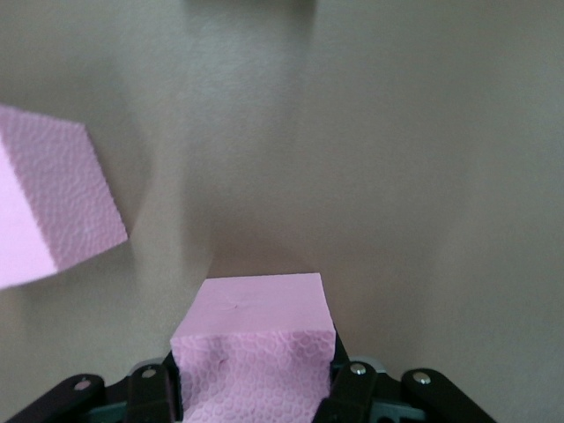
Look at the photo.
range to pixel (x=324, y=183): 0.173 m
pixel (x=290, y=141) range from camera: 0.169 m
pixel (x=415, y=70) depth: 0.168 m
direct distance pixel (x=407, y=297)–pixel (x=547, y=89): 0.128 m
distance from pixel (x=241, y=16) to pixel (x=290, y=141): 0.063 m
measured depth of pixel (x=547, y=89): 0.172 m
